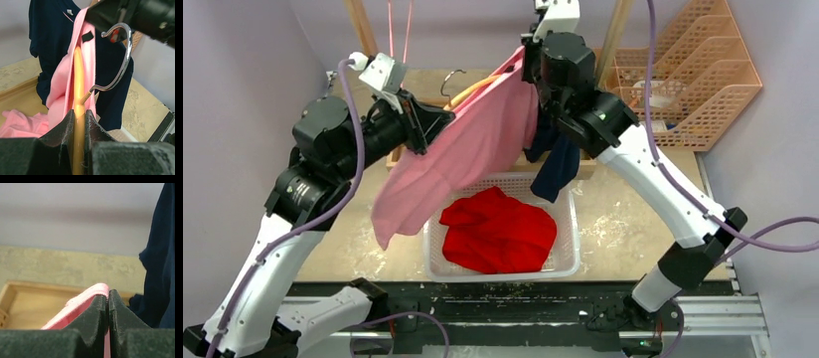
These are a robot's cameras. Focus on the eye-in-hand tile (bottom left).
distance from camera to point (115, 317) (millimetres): 93
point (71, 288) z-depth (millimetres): 619
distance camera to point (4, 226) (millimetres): 738
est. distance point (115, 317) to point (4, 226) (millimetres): 729
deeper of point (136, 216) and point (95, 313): point (136, 216)
